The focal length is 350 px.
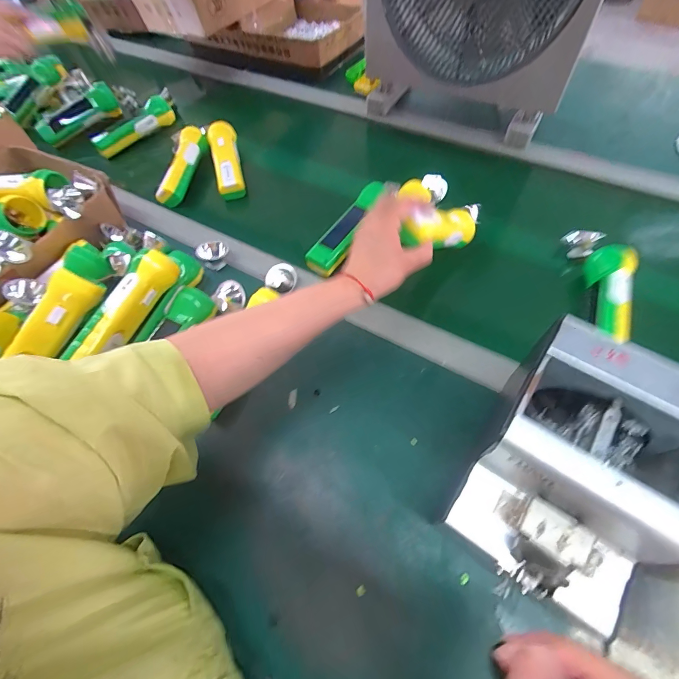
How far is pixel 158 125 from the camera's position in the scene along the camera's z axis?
73.3cm

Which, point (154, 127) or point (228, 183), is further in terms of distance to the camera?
point (154, 127)

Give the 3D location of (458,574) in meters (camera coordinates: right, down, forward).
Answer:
(0.108, 0.214, 0.310)

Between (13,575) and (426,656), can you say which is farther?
(426,656)

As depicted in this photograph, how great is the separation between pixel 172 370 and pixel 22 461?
4.22 inches

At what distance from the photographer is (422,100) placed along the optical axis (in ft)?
2.44

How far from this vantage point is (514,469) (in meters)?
0.27

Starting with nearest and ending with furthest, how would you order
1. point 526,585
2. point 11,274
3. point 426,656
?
point 526,585, point 426,656, point 11,274

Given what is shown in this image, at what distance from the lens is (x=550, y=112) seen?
604 mm

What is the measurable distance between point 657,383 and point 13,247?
682mm

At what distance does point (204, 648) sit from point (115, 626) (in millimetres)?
66

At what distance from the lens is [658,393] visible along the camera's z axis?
234 millimetres

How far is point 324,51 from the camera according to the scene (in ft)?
2.50

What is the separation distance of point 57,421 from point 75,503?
0.05m

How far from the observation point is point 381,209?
37.4 centimetres

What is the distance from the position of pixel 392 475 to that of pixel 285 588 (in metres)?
0.14

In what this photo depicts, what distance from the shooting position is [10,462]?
0.19 meters

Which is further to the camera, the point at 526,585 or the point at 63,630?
the point at 526,585

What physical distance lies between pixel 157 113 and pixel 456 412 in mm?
812

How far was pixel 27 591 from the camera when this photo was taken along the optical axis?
0.19m

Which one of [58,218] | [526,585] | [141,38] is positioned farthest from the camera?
[141,38]

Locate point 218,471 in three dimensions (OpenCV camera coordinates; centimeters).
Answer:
(-12.6, 13.9, 37.0)

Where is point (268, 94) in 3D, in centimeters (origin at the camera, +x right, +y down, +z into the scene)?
(-16.2, -56.6, 81.7)
